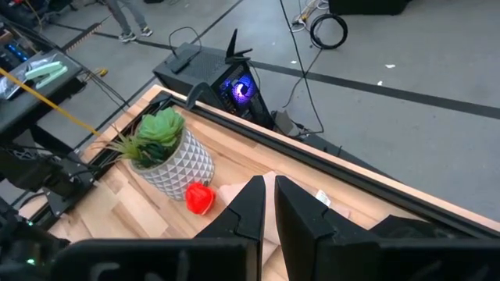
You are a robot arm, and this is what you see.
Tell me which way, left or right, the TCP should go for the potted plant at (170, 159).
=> Left.
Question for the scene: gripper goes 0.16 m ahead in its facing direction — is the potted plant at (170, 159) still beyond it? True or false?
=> True.
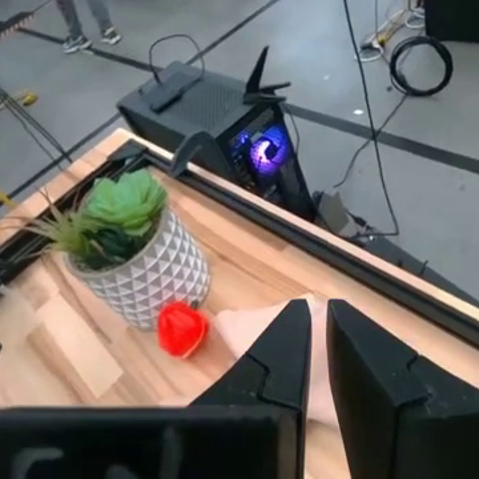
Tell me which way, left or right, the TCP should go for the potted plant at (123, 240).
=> Left.
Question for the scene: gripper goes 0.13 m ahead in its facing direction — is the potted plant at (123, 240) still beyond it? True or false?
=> True.
